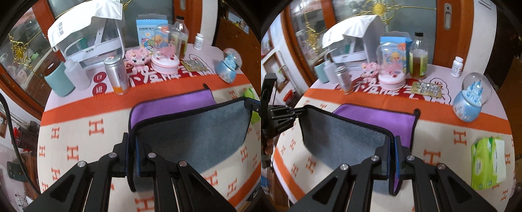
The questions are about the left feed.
Between the towel located at <196, 130> and the white bottle located at <77, 75>, which is further from where the shot was taken? From the camera's viewpoint, the farther of the white bottle located at <77, 75> and the towel located at <196, 130> is the white bottle.
To grasp the metal can located at <117, 75>, what opening width is needed (centimetres)? The width of the metal can located at <117, 75> is 4.9 cm.
The teal cup located at <58, 80> or the metal can located at <117, 75>: which one is farther away from the camera? Of the teal cup located at <58, 80> and the metal can located at <117, 75>, the more remote from the camera is the teal cup.
